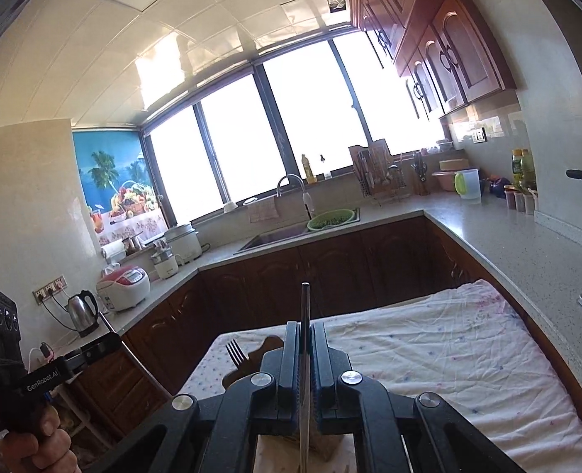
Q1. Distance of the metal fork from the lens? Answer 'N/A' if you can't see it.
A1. In camera coordinates, the metal fork has a depth of 0.36 metres.

